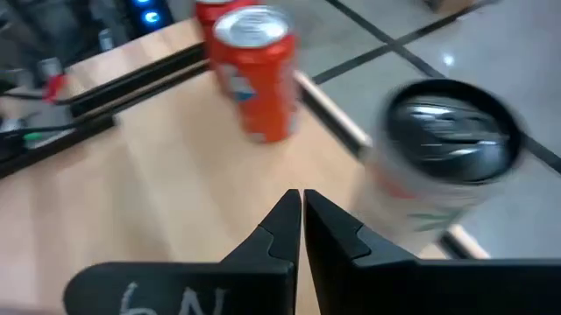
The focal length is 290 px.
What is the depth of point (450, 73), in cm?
154.3
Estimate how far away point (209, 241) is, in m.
0.256
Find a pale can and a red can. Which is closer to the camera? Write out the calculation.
Pale can: pixel (447, 157), depth ≈ 10.8 cm
Red can: pixel (254, 71), depth ≈ 22.3 cm
Compare the depths: 10.8 < 22.3
Closer to the camera: pale can
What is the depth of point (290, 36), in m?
0.223
